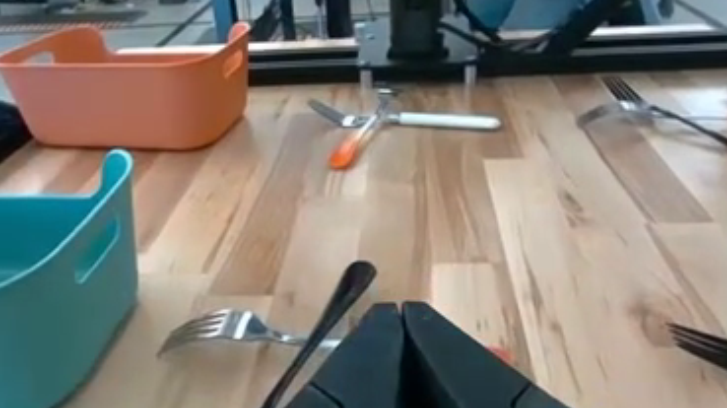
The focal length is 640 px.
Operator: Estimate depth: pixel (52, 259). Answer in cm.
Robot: 25.3cm
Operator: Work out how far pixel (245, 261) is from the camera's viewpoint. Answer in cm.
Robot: 38.8cm
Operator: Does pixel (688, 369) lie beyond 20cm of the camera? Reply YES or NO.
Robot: YES
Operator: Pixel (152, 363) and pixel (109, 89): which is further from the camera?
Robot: pixel (109, 89)
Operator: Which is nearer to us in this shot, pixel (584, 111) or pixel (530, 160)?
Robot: pixel (530, 160)
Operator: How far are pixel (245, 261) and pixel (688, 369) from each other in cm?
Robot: 24.4cm
